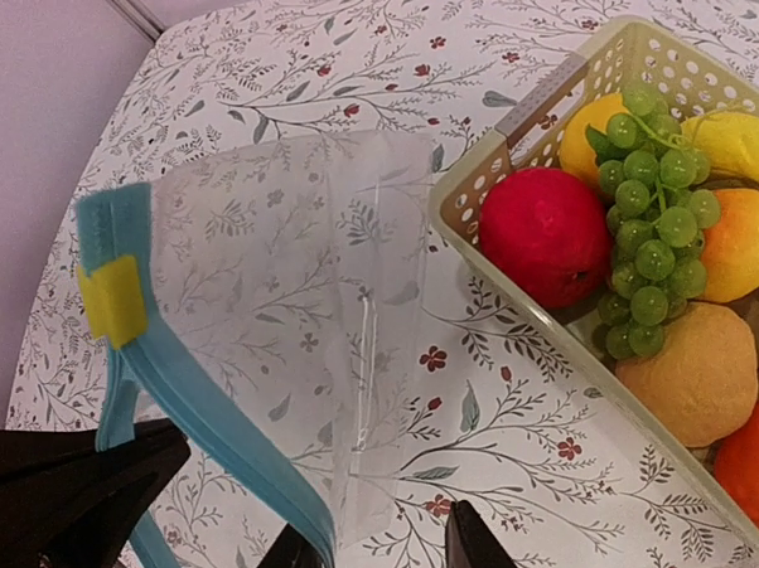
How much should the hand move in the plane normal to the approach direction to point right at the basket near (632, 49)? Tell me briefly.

You'd move 6.9 inches to the right and 5.8 inches up.

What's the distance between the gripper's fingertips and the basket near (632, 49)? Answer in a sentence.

From the fingertips, the distance to the basket near (632, 49) comes to 12.3 inches.

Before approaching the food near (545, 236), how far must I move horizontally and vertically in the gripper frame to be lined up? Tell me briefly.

Shift 3.2 inches to the right and 1.2 inches up.

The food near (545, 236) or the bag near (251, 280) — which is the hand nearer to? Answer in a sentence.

Comparing distances from the fingertips to the food near (545, 236) and to the bag near (251, 280), the shorter one belongs to the food.

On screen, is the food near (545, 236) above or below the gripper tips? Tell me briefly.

The food near (545, 236) appears above the gripper tips in the camera image.

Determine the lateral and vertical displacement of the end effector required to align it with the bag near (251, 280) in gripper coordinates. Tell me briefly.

Go 4.1 inches to the left and 1.8 inches down.

